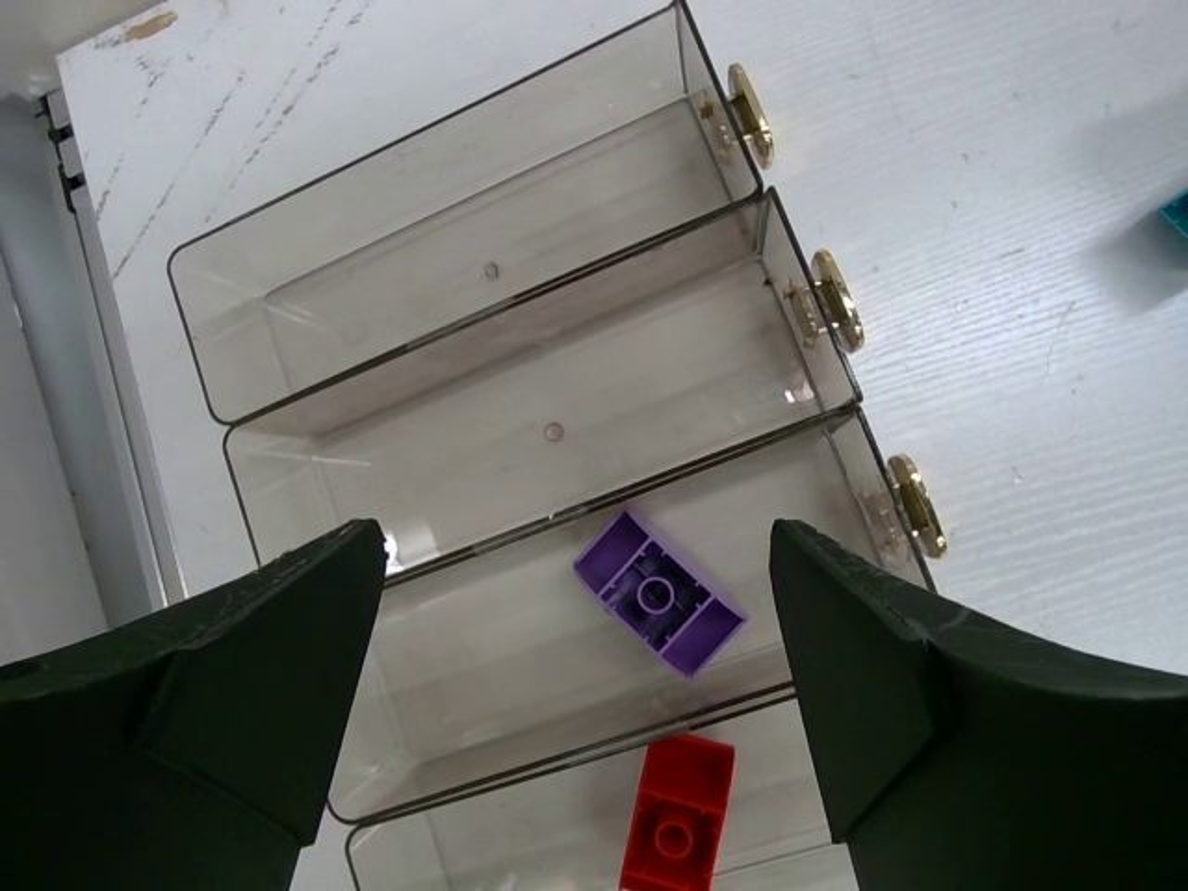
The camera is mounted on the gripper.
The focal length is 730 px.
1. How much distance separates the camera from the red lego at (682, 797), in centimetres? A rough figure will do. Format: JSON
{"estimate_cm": 26}
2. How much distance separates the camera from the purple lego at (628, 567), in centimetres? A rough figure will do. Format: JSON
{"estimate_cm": 27}
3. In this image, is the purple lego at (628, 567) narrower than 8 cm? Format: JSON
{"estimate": true}
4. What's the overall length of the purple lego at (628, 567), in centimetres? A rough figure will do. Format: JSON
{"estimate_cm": 6}
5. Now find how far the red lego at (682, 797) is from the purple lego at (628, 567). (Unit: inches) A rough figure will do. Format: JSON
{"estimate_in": 3}
